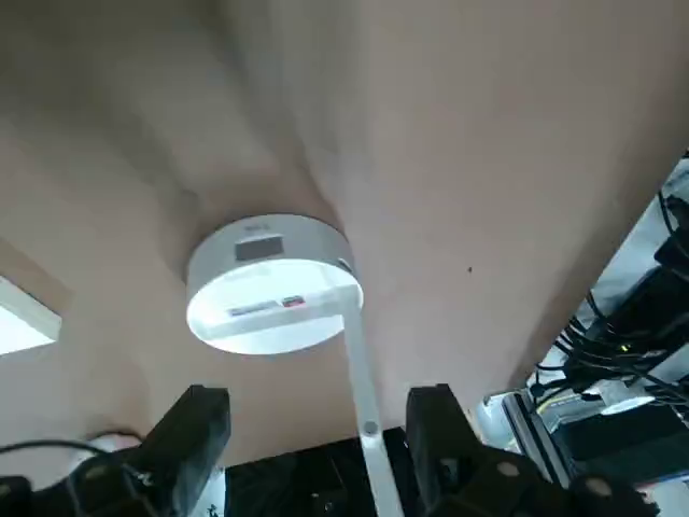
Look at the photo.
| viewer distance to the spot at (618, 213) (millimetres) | 339 |
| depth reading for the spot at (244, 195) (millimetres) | 243 |
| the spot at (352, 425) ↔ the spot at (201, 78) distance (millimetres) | 577 |
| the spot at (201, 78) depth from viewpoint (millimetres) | 185 |
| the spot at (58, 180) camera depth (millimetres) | 209 |
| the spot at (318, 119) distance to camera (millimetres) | 213 |
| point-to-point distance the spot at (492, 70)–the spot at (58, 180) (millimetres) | 228 |
